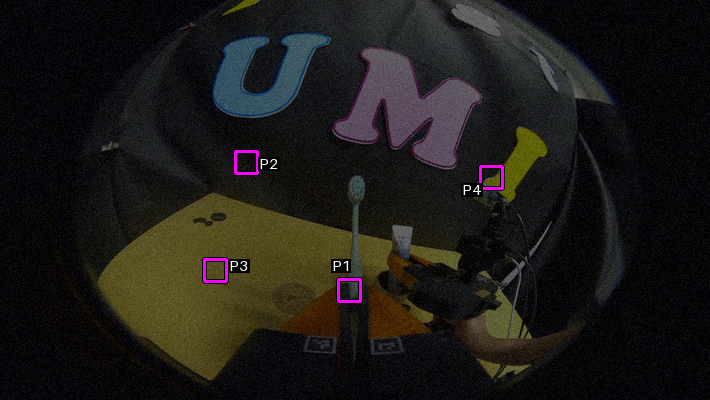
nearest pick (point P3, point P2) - point P3
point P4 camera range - 501 mm
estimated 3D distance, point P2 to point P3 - 370 mm
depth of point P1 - 124 mm
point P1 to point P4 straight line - 611 mm
